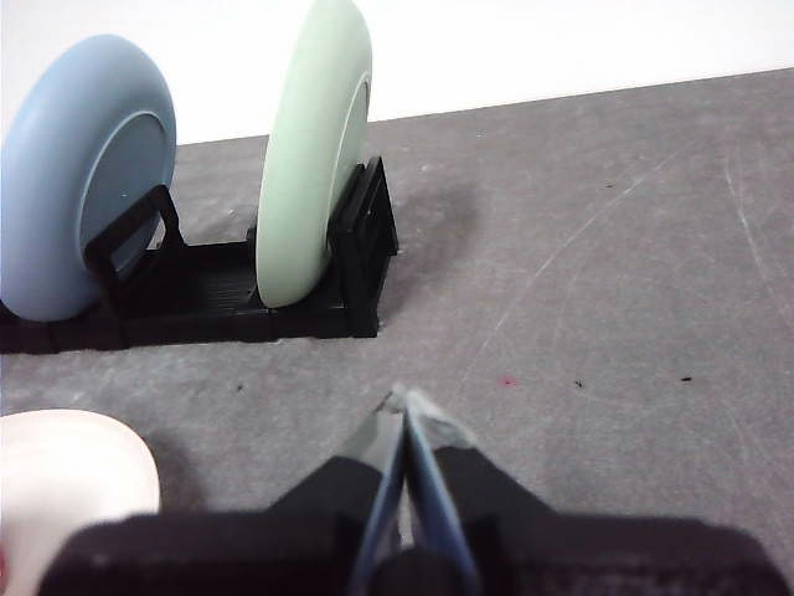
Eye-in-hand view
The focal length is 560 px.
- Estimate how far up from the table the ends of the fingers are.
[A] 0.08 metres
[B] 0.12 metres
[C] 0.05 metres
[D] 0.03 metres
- [B]
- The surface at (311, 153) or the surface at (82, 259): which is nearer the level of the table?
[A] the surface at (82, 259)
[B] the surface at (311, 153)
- [A]
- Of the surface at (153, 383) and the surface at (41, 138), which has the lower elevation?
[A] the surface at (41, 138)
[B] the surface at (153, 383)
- [B]
